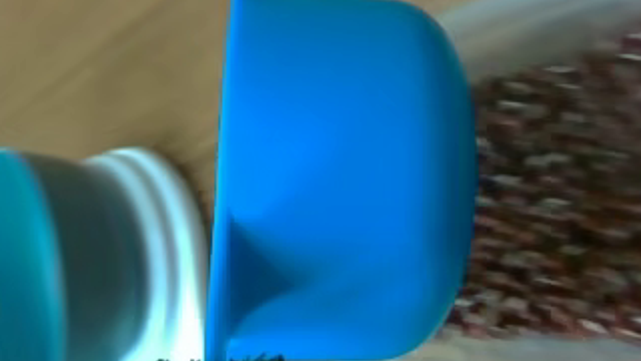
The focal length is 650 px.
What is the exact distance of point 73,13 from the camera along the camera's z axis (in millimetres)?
530

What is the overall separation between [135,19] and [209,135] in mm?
126

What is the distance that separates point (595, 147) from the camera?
0.697 ft

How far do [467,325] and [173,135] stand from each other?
23.7 cm

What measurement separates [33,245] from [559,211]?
1.227 ft

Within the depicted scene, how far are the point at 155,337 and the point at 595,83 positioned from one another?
285 millimetres

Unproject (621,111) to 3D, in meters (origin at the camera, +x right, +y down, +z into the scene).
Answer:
(0.087, -0.020, 0.203)

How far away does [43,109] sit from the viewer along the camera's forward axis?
0.581 metres

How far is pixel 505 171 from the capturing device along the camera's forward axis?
0.771ft

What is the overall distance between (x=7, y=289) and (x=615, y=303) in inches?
15.55

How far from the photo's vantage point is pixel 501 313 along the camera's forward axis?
0.253m

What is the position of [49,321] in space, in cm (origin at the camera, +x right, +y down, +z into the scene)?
(-19.6, 10.2, 44.8)

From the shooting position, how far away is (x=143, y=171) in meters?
0.401

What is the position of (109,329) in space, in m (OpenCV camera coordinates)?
(-0.120, 0.084, 0.356)

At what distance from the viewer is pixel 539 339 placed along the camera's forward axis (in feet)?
0.834

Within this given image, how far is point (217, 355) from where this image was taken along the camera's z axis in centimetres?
8.4

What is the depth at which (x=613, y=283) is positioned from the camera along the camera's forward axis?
0.216m
